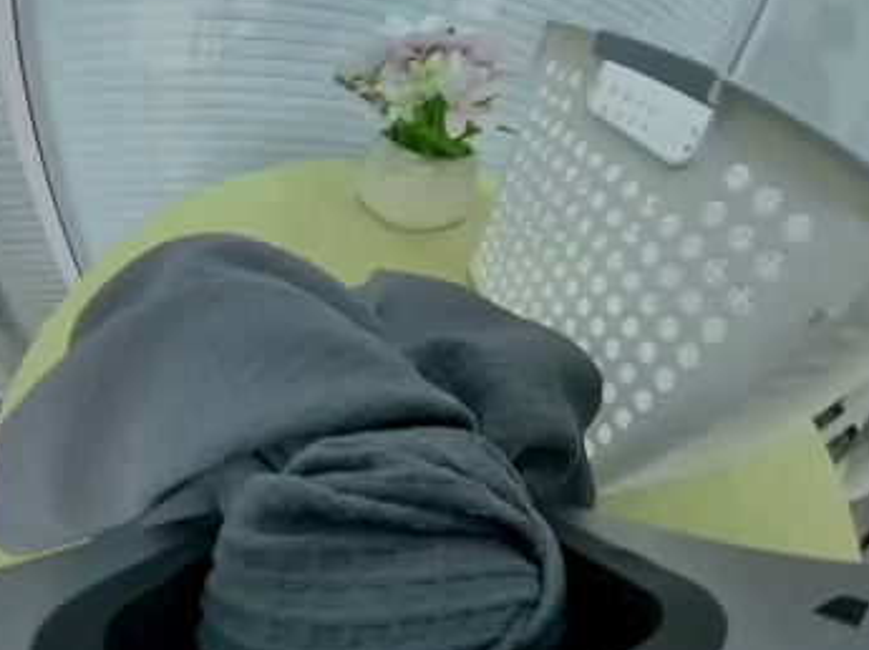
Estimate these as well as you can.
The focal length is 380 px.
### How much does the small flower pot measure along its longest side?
Around 4.7 inches

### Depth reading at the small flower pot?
Around 13.7 inches

